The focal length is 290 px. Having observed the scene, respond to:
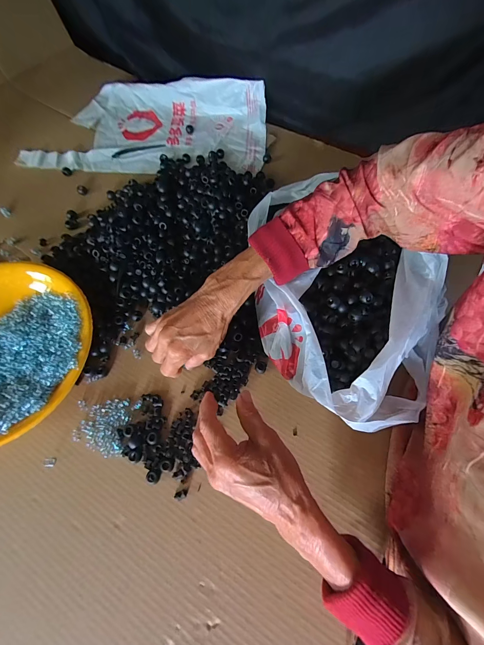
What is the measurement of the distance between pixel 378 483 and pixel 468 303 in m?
0.215

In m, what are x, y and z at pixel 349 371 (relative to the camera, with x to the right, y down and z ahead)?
(0.123, 0.056, 0.327)

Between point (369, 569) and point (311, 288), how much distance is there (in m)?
0.266

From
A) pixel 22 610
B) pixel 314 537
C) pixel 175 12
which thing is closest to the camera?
pixel 314 537

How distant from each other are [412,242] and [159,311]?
0.322 meters

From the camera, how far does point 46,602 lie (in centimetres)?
28.8

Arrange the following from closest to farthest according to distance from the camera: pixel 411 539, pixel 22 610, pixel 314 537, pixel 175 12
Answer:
pixel 314 537 → pixel 411 539 → pixel 22 610 → pixel 175 12

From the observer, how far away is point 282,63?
0.503m

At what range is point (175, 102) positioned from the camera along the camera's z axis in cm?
60.5

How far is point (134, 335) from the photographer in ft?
1.316

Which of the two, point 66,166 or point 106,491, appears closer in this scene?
point 106,491

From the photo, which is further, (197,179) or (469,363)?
(197,179)

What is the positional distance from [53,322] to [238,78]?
0.560 m

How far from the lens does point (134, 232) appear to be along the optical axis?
1.448 feet

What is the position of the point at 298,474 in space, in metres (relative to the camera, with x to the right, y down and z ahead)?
(0.048, 0.129, 0.245)

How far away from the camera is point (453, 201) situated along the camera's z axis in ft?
0.763

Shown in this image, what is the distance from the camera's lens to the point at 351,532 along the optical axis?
1.007ft

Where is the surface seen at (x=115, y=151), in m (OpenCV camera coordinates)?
(-0.246, -0.331, 0.558)

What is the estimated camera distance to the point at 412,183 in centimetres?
25.2

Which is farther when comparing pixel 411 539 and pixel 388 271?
pixel 388 271

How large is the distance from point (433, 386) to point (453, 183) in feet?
0.639

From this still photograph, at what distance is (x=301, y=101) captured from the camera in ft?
1.812
